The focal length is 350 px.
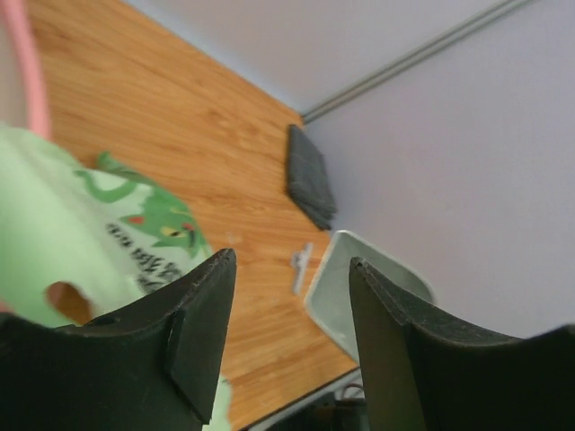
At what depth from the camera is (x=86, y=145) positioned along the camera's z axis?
17.90 inches

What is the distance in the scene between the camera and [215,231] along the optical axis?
59.8 centimetres

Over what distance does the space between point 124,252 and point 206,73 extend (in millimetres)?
550

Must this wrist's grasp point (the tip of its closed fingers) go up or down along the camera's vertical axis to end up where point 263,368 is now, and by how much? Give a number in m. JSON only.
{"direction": "down", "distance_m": 0.233}

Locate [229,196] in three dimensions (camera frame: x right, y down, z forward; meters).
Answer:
(-0.119, -0.042, 0.660)

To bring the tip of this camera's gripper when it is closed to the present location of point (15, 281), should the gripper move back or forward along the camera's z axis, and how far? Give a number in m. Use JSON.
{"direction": "forward", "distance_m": 0.038}

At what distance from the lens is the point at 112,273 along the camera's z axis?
0.761ft

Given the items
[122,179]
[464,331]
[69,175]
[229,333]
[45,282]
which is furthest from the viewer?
[229,333]

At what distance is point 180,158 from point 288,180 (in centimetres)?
30.9

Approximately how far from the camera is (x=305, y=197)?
2.805 feet

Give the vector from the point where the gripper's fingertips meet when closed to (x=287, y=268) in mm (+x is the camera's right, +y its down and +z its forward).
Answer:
(-12, 85, 587)

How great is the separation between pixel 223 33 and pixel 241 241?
1.442 feet

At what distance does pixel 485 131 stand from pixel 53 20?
2.772 feet

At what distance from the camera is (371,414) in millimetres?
99

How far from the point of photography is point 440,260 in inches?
32.44

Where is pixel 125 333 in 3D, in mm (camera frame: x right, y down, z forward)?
(-29, 20, 60)

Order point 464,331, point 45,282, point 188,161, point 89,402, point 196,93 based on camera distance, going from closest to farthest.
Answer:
point 89,402, point 464,331, point 45,282, point 188,161, point 196,93

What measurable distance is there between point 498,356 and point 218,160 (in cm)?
65.7

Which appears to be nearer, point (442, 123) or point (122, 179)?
point (122, 179)

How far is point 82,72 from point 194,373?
0.537 meters

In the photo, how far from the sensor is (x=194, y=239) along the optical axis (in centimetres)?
39.4

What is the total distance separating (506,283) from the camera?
0.744m

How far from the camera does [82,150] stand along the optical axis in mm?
447

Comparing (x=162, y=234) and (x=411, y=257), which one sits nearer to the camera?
(x=162, y=234)

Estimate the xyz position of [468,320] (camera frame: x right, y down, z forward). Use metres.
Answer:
(0.391, 0.226, 0.775)

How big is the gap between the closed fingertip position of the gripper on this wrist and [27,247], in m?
0.157

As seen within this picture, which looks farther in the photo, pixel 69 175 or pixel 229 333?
pixel 229 333
